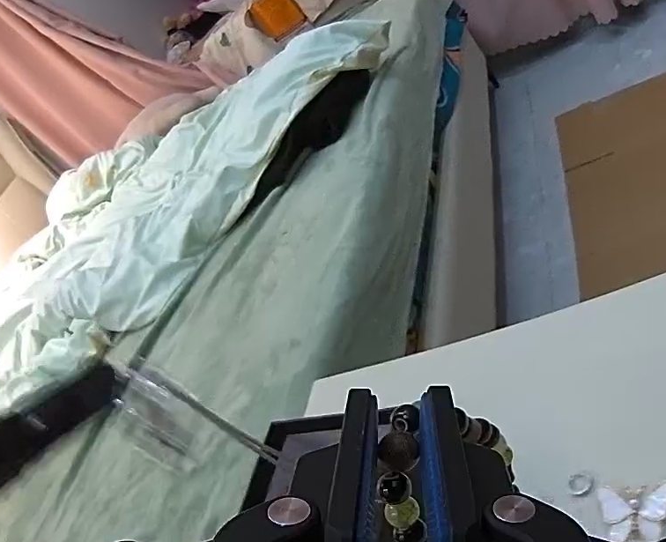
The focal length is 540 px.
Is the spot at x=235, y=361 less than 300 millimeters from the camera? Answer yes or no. no
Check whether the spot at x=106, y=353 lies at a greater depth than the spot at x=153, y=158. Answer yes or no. no
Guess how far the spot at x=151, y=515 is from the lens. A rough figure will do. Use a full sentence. From the lens, the spot at x=151, y=515 is about 445 millimeters away.
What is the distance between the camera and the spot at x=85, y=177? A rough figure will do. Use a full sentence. Relative to the camera, the spot at x=85, y=177 sits at a depth of 1451 millimeters.
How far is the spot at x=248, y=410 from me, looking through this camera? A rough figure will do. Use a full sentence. Looking through the camera, the spot at x=248, y=410 is about 457 millimeters away.
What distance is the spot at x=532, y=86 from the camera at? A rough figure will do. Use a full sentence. Looking through the camera, the spot at x=532, y=86 is about 1406 millimeters away.
